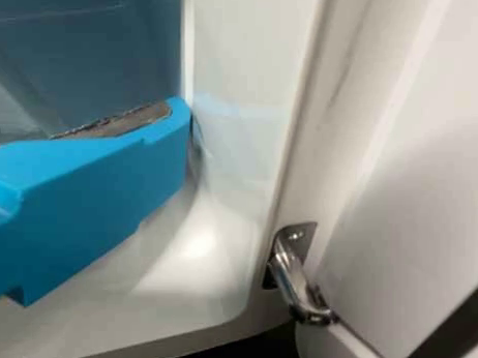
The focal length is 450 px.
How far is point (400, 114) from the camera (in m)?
0.081
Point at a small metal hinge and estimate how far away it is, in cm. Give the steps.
Location: (291, 242)
Edge pixels: (287, 225), (310, 324)
Size in the image = √((310 − 287)² + (324 − 225)²) = 102 px
Real size ≈ 2.6 cm
Distance from the camera = focal length × real size / size in the image = 450 × 2.6 / 102 = 11.5 cm
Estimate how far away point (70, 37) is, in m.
0.238
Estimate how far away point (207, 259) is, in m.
0.159
